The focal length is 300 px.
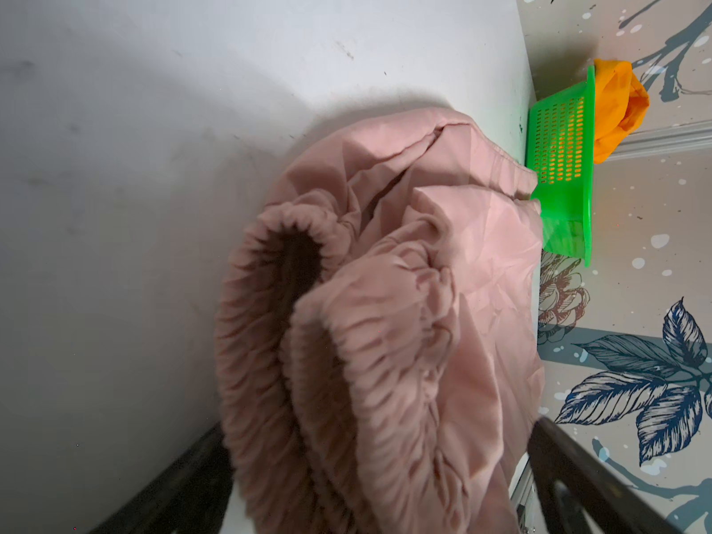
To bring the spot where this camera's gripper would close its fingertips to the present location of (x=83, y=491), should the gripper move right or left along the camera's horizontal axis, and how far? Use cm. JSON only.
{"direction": "left", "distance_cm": 6.9}

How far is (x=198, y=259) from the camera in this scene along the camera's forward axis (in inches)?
3.60

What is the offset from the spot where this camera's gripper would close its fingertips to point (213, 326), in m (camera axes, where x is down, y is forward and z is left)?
(-0.032, 0.001, 0.050)

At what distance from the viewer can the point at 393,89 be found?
16.2 cm

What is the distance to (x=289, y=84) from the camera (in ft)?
0.36

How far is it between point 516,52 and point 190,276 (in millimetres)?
542

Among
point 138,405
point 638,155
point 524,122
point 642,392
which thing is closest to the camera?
point 138,405

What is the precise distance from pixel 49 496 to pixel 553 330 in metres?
0.87

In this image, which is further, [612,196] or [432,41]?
[612,196]

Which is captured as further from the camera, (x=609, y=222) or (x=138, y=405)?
(x=609, y=222)

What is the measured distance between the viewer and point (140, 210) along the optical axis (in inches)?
3.14

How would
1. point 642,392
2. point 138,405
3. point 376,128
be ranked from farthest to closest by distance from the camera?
point 642,392
point 376,128
point 138,405

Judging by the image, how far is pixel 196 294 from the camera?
9.2 cm

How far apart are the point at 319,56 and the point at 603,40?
0.63m

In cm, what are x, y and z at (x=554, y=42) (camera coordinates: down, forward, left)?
(-36.5, 48.6, -34.5)

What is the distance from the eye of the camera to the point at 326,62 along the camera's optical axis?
123 millimetres

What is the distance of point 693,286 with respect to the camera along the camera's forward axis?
1.870 feet

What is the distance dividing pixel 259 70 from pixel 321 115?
1.09 inches

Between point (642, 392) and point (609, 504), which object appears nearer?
point (609, 504)

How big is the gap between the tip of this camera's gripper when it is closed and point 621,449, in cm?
82.4

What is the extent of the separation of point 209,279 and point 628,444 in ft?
2.88

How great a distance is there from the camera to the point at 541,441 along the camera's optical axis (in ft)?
0.28

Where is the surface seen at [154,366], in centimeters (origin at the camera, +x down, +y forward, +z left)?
(2.4, 8.4, 5.2)

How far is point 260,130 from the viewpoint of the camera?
103 millimetres

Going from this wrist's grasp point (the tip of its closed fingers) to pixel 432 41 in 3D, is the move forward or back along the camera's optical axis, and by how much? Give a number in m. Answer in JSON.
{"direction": "forward", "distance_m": 0.106}

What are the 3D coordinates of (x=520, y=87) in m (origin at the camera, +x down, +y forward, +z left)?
(-0.272, 0.460, -0.267)

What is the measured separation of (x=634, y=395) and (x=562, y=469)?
0.79 meters
